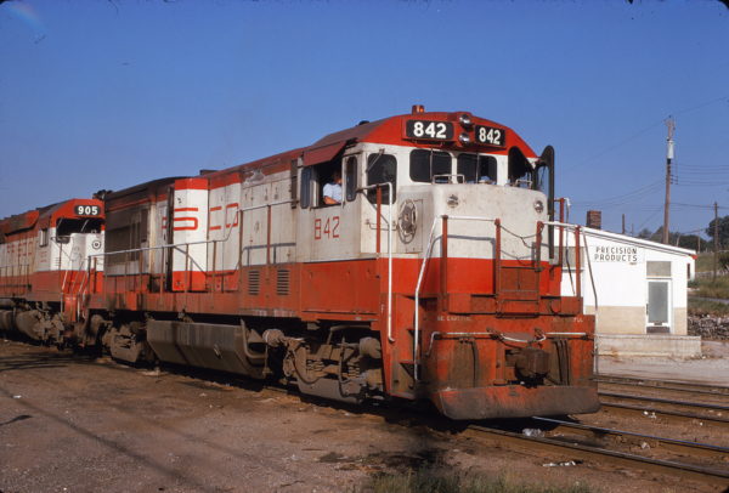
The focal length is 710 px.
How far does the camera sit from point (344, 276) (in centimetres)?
876

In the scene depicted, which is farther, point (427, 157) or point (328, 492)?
point (427, 157)

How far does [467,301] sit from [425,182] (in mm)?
1725

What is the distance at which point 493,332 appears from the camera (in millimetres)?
7805

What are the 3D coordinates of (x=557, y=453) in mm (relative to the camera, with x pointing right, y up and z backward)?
(1936, -2082, -7094)

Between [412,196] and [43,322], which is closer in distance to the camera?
[412,196]

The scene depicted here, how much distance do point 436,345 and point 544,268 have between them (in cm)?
203

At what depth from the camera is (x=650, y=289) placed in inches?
895

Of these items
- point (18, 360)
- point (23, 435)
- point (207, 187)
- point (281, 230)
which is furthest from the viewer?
point (18, 360)

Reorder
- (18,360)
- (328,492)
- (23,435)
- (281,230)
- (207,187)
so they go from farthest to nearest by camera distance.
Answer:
1. (18,360)
2. (207,187)
3. (281,230)
4. (23,435)
5. (328,492)

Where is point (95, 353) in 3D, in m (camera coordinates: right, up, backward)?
(-6.64, -2.65, -17.42)

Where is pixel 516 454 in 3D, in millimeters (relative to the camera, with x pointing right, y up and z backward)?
(1529, -2090, -7078)

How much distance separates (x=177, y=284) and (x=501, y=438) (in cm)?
747

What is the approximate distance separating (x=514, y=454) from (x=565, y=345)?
1.69m

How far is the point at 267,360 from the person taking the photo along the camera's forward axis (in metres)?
10.9

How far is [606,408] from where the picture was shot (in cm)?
995

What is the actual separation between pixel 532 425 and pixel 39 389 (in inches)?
305

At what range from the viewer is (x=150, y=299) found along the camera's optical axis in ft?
44.0

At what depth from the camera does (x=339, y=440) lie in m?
7.69

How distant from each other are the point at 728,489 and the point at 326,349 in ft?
16.6

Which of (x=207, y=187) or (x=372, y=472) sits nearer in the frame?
(x=372, y=472)

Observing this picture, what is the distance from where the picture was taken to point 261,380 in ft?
39.8

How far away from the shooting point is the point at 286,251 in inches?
400
